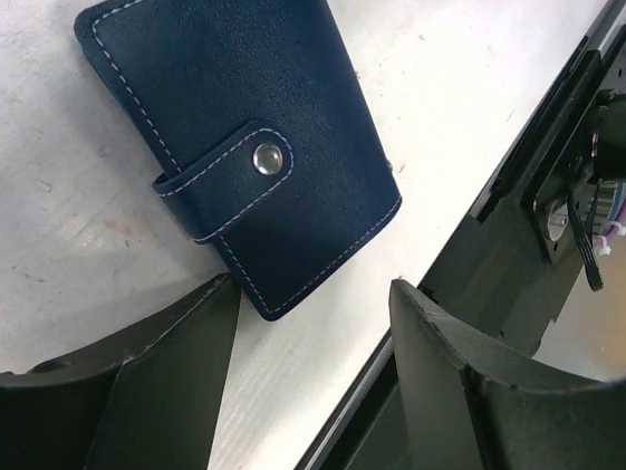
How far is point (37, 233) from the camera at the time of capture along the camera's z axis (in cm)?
11.6

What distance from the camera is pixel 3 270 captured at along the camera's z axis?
0.113 meters

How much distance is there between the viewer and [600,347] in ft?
1.414

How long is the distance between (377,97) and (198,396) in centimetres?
13.4

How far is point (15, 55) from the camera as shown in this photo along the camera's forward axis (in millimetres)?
106

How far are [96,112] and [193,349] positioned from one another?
0.069 m

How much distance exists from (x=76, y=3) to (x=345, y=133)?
0.085 meters

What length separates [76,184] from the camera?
119 millimetres

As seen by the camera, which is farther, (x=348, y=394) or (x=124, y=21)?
(x=348, y=394)

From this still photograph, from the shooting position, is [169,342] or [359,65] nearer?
[169,342]

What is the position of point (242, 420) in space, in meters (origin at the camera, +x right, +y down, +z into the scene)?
(-0.027, 0.071, 0.168)

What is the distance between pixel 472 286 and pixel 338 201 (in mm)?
140

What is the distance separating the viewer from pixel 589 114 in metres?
0.287

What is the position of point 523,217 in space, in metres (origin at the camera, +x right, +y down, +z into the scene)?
(0.137, -0.012, 0.280)

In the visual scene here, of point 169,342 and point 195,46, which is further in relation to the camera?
point 195,46

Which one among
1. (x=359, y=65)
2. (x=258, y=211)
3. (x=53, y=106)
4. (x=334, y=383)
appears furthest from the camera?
(x=334, y=383)

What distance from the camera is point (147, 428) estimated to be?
0.080 m

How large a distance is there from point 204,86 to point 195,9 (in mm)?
19

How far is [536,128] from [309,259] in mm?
209

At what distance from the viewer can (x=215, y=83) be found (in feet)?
0.395

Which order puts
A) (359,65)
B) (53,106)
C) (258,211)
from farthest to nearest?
(359,65) → (258,211) → (53,106)

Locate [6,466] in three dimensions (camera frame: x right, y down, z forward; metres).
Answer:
(-0.035, 0.027, 0.051)

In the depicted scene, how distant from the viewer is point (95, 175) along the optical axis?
4.80 inches
